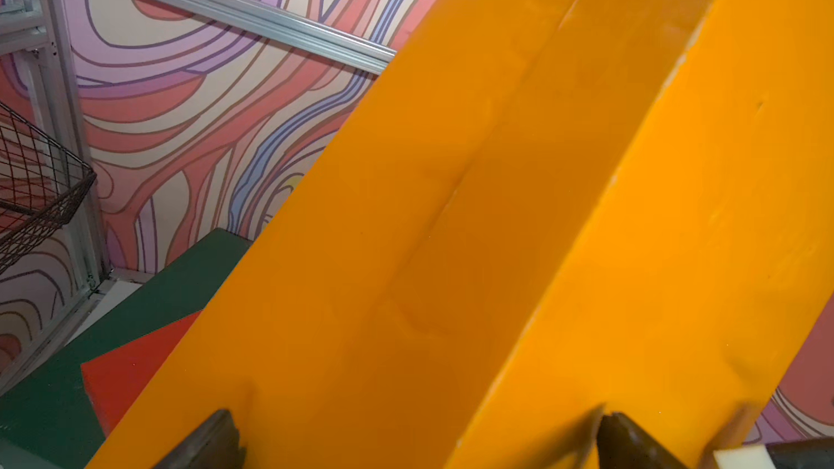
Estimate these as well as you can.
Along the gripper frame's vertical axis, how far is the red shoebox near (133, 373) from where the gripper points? Down 15.3 centimeters.
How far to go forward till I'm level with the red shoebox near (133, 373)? 15.7 centimeters.
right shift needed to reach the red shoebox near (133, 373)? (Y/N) N.
